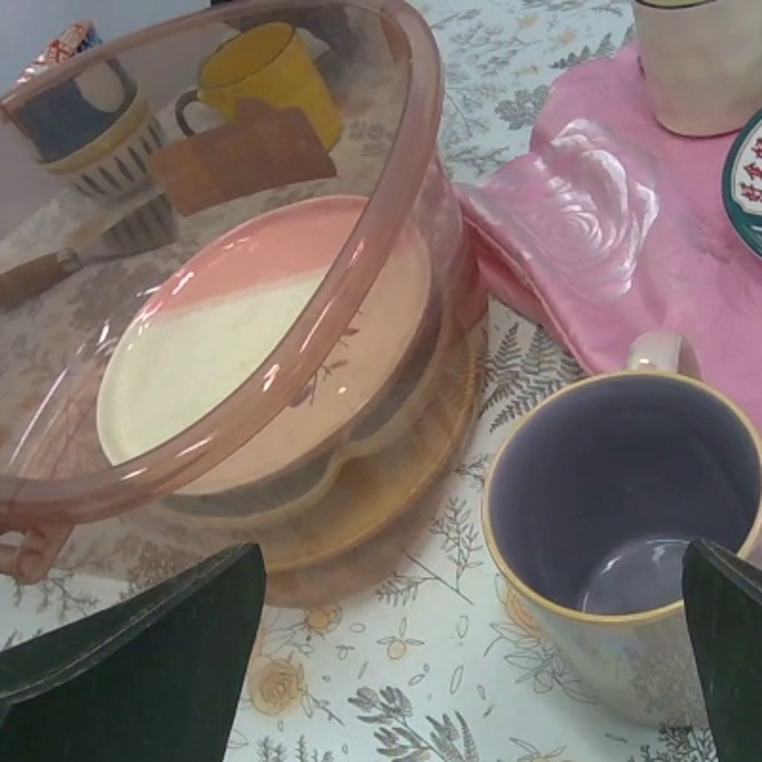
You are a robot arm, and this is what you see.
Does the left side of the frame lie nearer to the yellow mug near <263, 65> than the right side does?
Yes
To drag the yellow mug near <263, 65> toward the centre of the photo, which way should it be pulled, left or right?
Right
